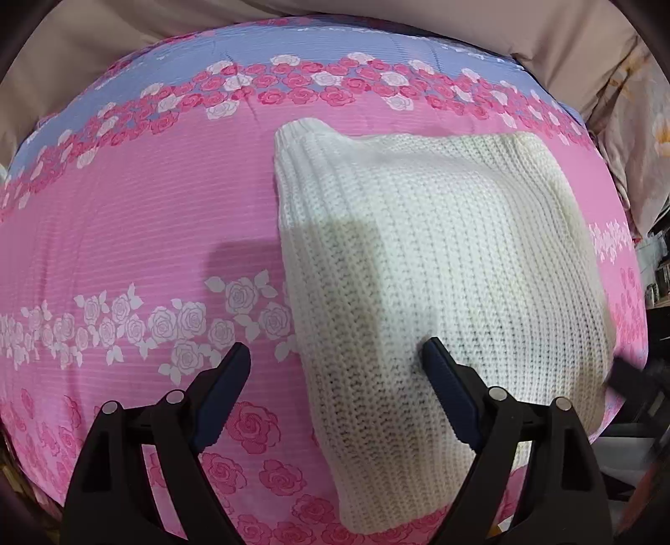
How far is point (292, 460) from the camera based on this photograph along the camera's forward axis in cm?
14.8

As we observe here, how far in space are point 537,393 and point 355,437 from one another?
0.109 metres

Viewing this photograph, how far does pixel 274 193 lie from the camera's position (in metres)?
0.200

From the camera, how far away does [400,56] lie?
28.7cm

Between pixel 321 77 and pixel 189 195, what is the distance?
21.7cm

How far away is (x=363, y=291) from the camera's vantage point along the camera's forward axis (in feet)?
0.399

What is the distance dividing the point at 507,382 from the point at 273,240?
0.181m

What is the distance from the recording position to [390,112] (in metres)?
0.245

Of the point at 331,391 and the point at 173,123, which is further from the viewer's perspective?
the point at 173,123

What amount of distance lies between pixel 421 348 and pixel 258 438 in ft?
0.418

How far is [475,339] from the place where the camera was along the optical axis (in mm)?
116

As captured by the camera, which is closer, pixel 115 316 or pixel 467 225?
pixel 467 225

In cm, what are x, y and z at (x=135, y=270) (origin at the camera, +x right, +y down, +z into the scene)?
(-16.5, -0.4, 16.9)

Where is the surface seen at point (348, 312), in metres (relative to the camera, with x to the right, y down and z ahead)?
(0.006, 0.017, 0.122)

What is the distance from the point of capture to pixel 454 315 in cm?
11.9

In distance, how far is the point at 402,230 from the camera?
0.128m

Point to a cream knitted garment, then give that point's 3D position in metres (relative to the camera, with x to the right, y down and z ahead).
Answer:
(439, 293), at (0.052, 0.009, 0.121)

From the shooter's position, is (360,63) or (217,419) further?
(360,63)
